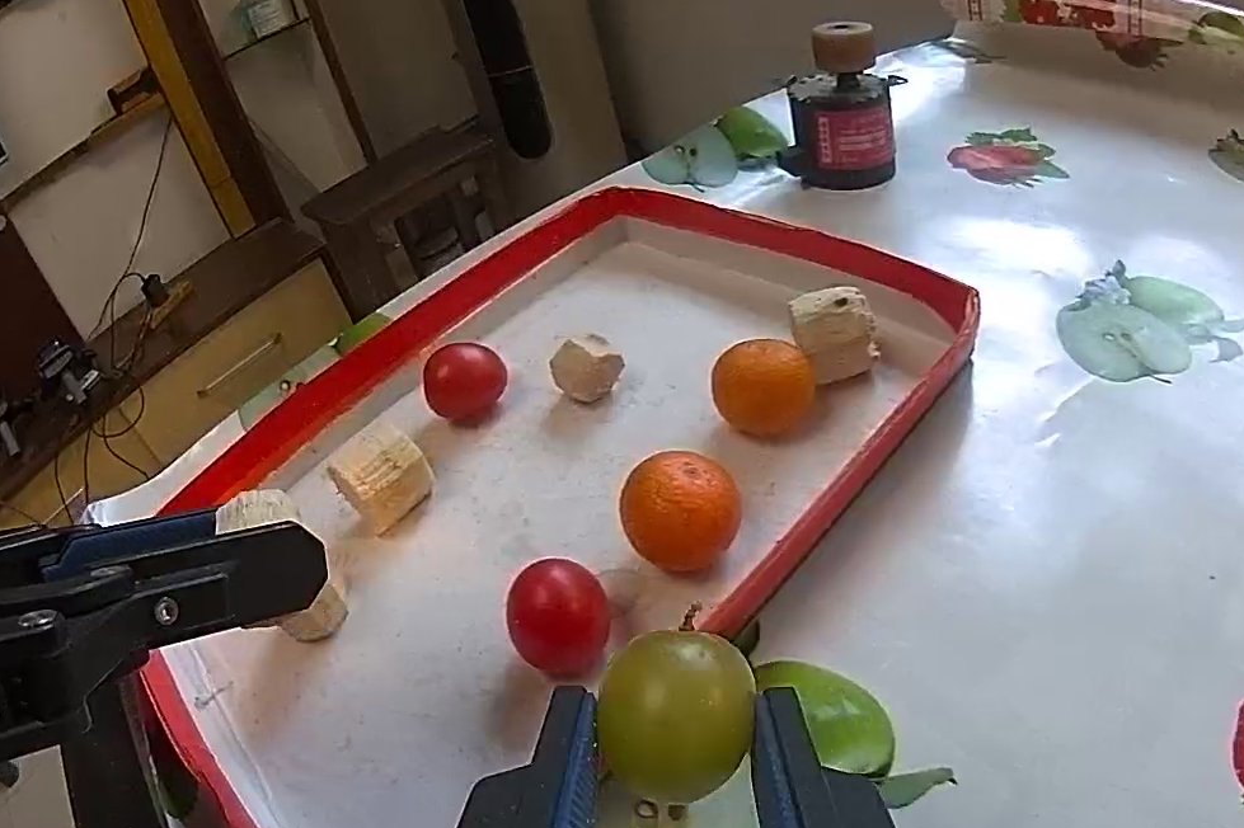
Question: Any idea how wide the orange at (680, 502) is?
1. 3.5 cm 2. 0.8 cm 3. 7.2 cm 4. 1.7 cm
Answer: 1.

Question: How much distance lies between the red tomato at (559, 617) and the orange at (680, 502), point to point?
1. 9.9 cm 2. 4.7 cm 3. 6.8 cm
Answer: 2.

